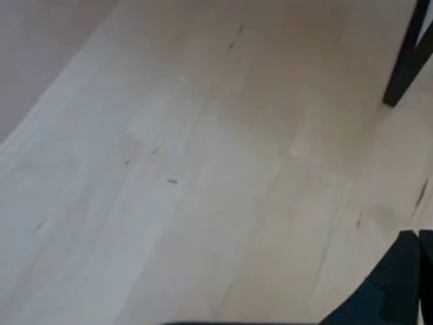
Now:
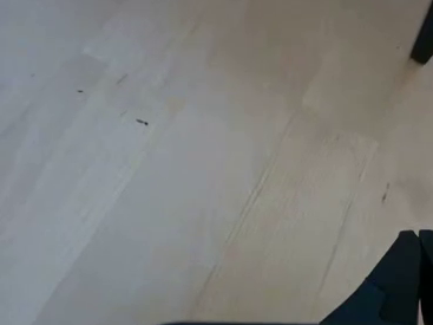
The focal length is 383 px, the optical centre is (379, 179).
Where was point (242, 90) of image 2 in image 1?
[244, 148]
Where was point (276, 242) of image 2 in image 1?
[275, 265]
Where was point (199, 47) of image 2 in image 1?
[210, 118]
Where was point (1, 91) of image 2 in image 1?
[74, 168]
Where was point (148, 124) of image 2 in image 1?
[176, 183]
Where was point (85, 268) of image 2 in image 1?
[139, 292]
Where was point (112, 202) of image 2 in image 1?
[154, 243]
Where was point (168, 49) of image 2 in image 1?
[186, 122]
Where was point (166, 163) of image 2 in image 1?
[191, 211]
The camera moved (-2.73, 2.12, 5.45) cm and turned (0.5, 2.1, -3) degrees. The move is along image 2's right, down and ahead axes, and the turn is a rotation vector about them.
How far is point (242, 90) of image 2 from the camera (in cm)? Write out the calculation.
In image 1: (244, 148)
Lens distortion: small
Corrected for the turn = (244, 148) rotated by (-0.5, -2.1, 3) degrees = (230, 143)
Shift in y = 143 - 90 = 53 px
Pixels from centre = 143 - 179 = -36 px
Depth = (focal length · move down - pixels from centre · move ahead) / shift = (383 · 2.12 - (-36) · 5.45) / 53 = (811.96 - (-196.2)) / 53 = 1008.16 / 53 = 19.0 cm
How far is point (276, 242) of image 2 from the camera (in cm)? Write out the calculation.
In image 1: (275, 265)
Lens distortion: small
Corrected for the turn = (275, 265) rotated by (-0.5, -2.1, 3) degrees = (255, 263)
Shift in x = 255 - 276 = -21 px
Pixels from centre = 255 - 379 = -124 px
Depth = (focal length · move right - pixels from centre · move ahead) / shift = (383 · (-2.73) - (-124) · 5.45) / (-21) = (-1045.59 - (-675.8)) / (-21) = -369.79 / (-21) = 17.6 cm
